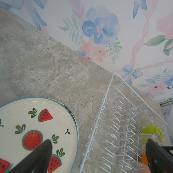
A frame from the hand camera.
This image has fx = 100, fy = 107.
Prompt: If you want to line up with the watermelon plate at x=22, y=135, is it a left or a right move?
Response: left

Prompt: Estimate how much forward motion is left before the fingertips draw even with the watermelon plate at x=22, y=135. No need to be exact. Spell it out.
Response: ninety-two millimetres

